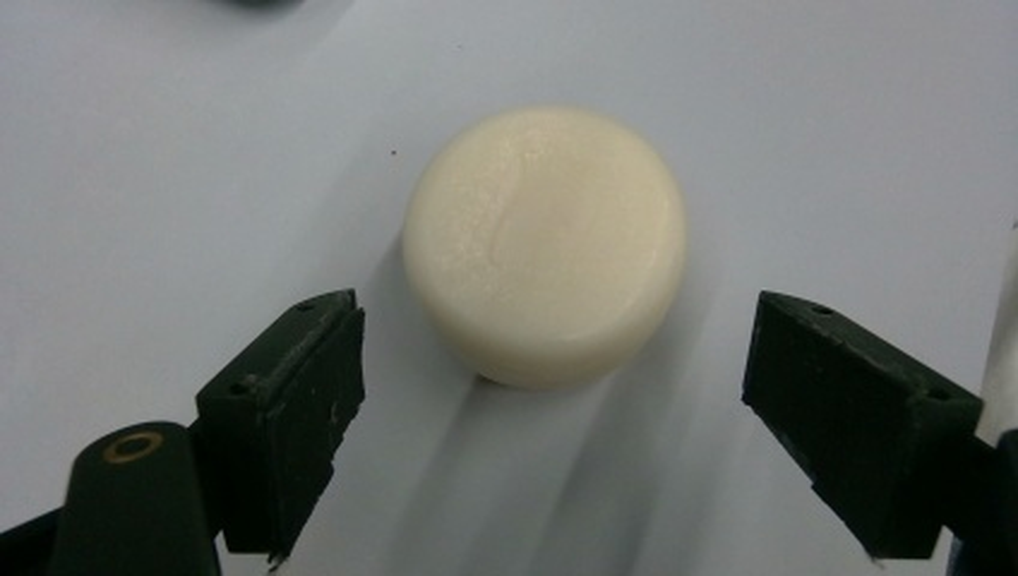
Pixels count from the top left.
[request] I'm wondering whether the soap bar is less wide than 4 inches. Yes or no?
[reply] yes
